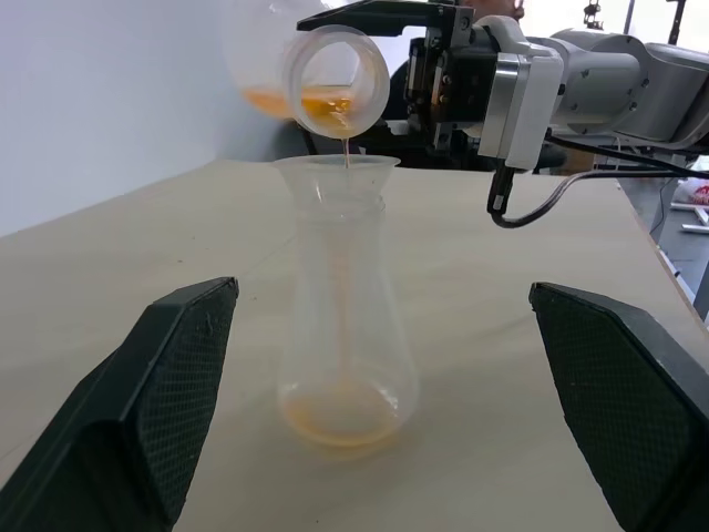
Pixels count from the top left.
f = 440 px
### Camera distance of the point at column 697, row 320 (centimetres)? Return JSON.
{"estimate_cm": 36.7}

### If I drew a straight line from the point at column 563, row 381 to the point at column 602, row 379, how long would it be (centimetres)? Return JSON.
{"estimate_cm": 1.4}

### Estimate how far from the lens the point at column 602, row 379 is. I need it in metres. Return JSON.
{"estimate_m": 0.075}

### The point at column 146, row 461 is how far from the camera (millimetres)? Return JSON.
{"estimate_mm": 60}

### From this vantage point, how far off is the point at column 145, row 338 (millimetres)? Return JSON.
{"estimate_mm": 67}

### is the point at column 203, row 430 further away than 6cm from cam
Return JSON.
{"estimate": true}

